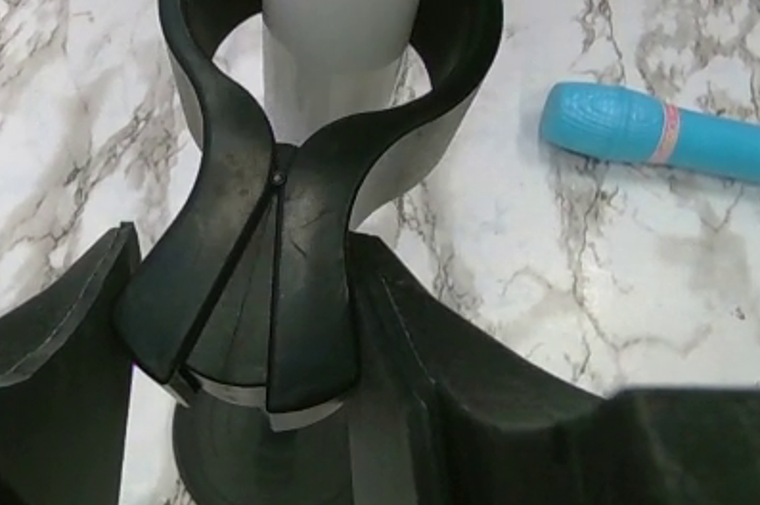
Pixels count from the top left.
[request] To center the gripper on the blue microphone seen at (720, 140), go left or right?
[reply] Relative to the gripper, the blue microphone seen at (720, 140) is on the right.
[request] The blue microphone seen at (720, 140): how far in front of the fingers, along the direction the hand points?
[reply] In the pointing direction, the distance still to close between the jaws and the blue microphone seen at (720, 140) is 204 millimetres.
